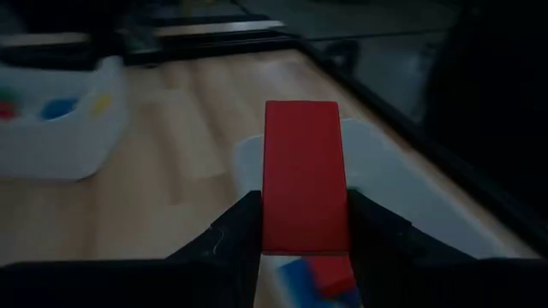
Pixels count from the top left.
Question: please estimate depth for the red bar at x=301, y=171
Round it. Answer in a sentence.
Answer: The camera sees the red bar at x=301, y=171 at a depth of 10 cm.

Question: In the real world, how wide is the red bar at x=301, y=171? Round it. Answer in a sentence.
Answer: The physical width of the red bar at x=301, y=171 comes out to 3 cm.

